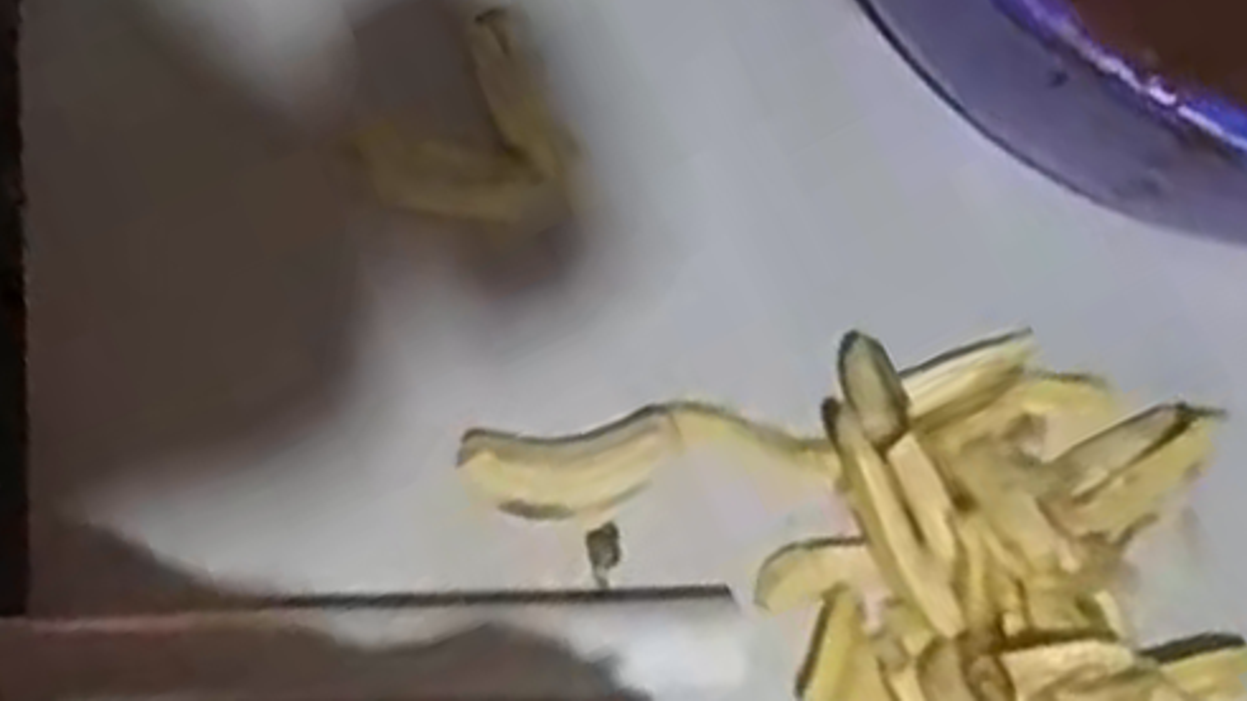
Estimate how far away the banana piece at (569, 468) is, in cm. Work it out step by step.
Edge pixels: (458, 470), (682, 439)
Physical size ≈ 6.9 cm
Size in pixels = sqrt((682 - 458)^2 + (470 - 439)^2) = 226 px
Focal length ≈ 1660 px
Depth = focal length * physical size / size in pixels = 1660 * 6.9 / 226 = 50.7 cm
